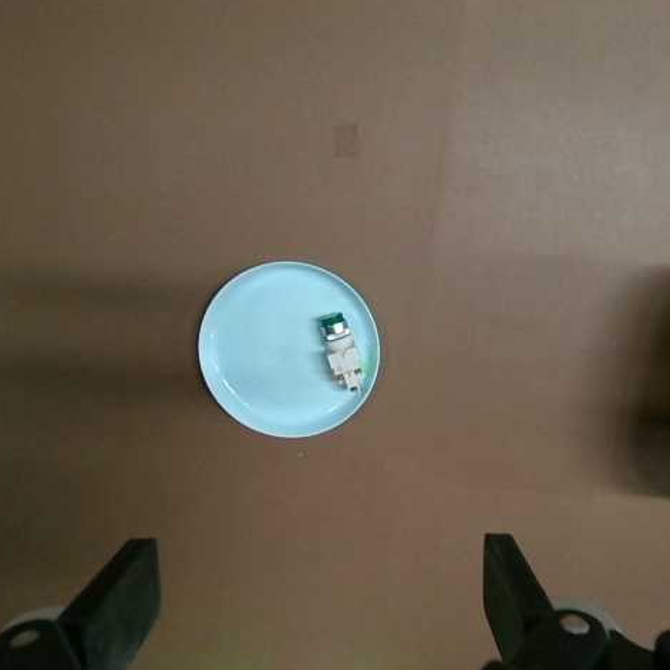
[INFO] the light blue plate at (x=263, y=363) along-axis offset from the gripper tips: 41.4 cm
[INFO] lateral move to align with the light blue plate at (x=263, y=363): 9.0 cm to the left
